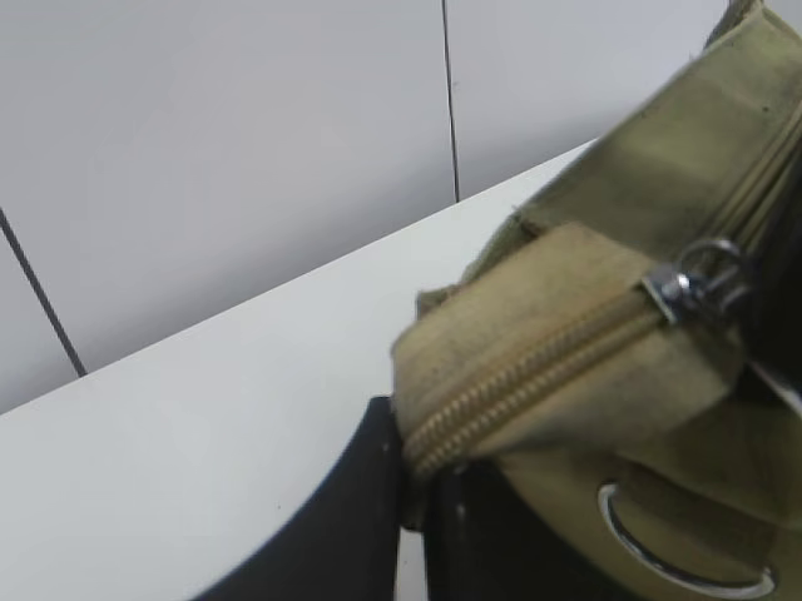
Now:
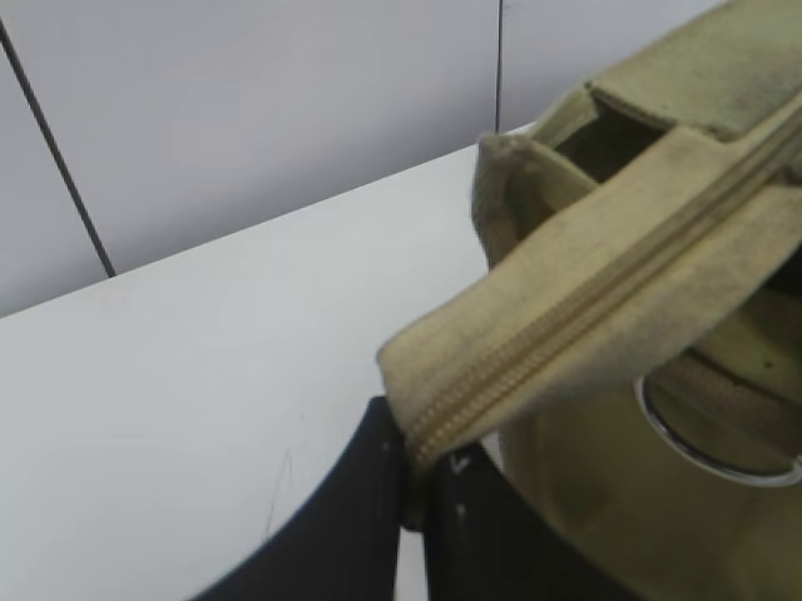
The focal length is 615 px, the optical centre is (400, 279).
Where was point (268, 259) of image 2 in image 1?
[238, 347]
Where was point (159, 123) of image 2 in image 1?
[123, 222]
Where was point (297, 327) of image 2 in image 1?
[270, 416]
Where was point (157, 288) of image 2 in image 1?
[127, 387]
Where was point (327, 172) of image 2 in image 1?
[294, 252]
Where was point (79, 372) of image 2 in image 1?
[49, 483]
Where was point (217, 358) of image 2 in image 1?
[189, 457]
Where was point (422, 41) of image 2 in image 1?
[377, 124]
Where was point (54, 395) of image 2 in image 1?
[24, 509]
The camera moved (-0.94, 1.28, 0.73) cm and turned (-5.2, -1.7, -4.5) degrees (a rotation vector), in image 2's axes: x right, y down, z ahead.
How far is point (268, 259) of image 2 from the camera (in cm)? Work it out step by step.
Same point in image 1: (238, 347)
Lens distortion: small
With the camera's turn undone = (238, 347) rotated by (5.2, 1.7, 4.5) degrees = (256, 279)
Parallax in y = 279 - 259 = 20 px
Pixels from centre = 279 - 279 = 0 px
Depth = (focal length × move down - pixels from centre × move ahead) / parallax = (615 × 1.28 - 0 × 0.73) / 20 = (787.2 - 0) / 20 = 787.2 / 20 = 39.4 cm
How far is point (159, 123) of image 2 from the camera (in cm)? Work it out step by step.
Same point in image 1: (123, 222)
Lens distortion: small
With the camera's turn undone = (123, 222) rotated by (5.2, 1.7, 4.5) degrees = (148, 145)
Parallax in y = 145 - 123 = 22 px
Pixels from centre = 145 - 279 = -134 px
Depth = (focal length × move down - pixels from centre × move ahead) / parallax = (615 × 1.28 - (-134) × 0.73) / 22 = (787.2 - (-97.82)) / 22 = 885.02 / 22 = 40.2 cm
